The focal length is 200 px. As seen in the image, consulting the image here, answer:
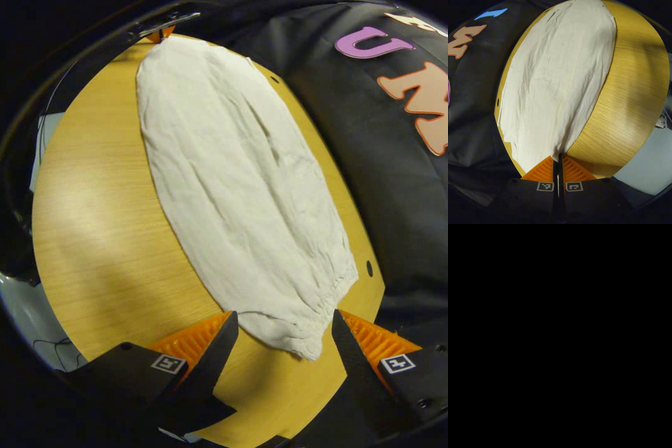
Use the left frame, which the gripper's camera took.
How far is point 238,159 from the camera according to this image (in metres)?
0.240

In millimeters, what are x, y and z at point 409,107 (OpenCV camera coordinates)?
(510, -433, 302)

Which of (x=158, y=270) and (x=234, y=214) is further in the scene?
(x=234, y=214)

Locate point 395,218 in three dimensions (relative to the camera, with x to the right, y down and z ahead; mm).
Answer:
(527, -24, 452)

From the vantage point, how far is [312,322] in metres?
0.203

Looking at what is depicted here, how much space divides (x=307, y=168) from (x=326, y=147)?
0.353 metres

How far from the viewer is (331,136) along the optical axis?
0.586 m

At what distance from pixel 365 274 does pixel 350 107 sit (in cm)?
63.7

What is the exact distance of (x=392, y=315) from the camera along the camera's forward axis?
50.1 cm

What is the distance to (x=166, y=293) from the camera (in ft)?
0.466

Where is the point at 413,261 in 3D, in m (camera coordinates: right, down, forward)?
(0.602, 0.144, 0.420)

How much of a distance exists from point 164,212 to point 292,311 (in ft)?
0.587

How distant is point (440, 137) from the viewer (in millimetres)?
257

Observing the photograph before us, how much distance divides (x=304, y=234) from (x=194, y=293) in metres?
0.184

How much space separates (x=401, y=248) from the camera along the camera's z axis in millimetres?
450

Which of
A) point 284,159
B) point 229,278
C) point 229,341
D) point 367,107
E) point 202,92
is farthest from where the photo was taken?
point 367,107

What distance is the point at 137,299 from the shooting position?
127 mm

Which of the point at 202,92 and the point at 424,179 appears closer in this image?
the point at 202,92

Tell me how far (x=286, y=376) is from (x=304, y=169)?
389 millimetres

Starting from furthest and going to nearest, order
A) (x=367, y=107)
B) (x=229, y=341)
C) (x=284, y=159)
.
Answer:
(x=367, y=107), (x=284, y=159), (x=229, y=341)

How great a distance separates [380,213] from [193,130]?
0.614m

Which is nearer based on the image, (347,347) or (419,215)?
(347,347)

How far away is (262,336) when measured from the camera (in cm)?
16.9
